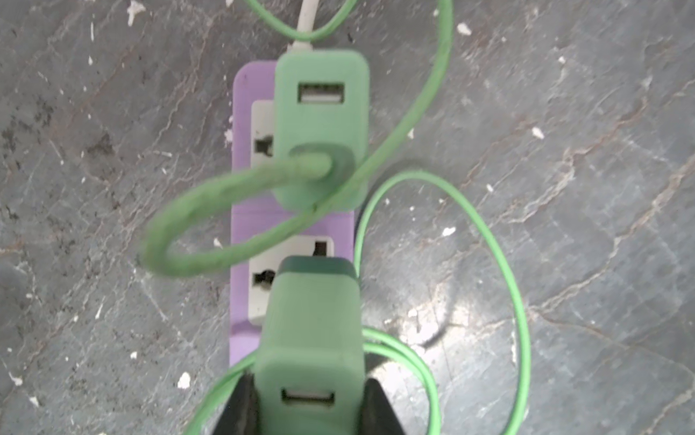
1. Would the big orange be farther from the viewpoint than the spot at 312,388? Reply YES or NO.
There isn't a big orange in this view.
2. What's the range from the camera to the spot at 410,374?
The camera is 18.2 centimetres from the spot at 410,374.
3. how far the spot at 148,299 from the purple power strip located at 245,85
roughly 10.9 centimetres
